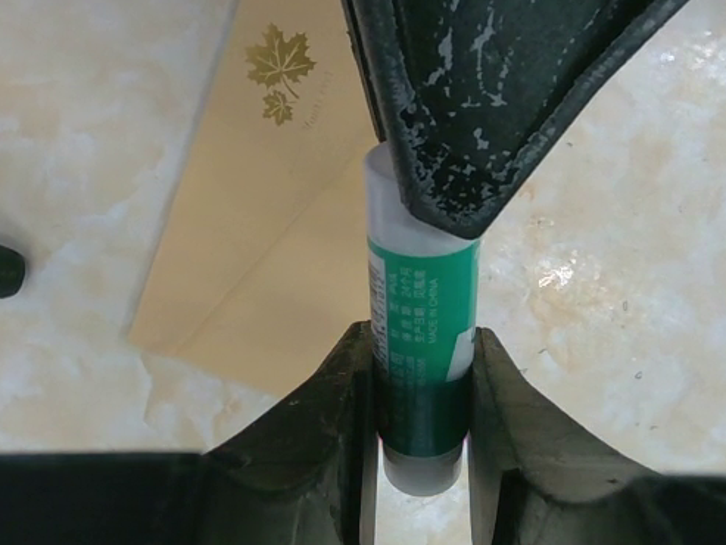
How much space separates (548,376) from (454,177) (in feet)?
0.578

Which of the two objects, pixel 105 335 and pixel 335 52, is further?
pixel 105 335

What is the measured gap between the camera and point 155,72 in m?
0.231

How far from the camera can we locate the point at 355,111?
0.224 meters

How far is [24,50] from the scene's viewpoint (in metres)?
0.234

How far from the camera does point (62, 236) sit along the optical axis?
246mm

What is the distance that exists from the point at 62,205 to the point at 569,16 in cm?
21.7

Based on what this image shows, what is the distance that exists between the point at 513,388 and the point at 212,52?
0.176m

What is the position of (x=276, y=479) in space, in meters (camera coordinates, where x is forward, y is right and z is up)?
(0.066, -0.009, -0.021)

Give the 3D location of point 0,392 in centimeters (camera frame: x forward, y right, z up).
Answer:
(26.0, -14.0, -4.6)

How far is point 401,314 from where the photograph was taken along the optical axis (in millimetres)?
106

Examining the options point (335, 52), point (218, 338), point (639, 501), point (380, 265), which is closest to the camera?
point (639, 501)

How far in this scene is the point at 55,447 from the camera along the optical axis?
0.263 metres

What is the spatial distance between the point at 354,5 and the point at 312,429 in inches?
2.14

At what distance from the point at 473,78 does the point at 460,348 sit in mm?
51

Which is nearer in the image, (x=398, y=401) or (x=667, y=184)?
(x=398, y=401)

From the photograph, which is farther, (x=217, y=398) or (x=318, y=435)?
(x=217, y=398)

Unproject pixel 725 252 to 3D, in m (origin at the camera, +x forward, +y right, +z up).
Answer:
(0.226, 0.136, 0.007)

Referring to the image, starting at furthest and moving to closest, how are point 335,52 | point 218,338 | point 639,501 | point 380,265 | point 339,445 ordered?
point 218,338 → point 335,52 → point 380,265 → point 339,445 → point 639,501

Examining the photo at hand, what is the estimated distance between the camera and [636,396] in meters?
0.239

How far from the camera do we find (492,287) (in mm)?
236

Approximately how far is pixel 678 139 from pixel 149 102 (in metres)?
0.191

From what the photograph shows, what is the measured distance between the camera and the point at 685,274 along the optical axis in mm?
229
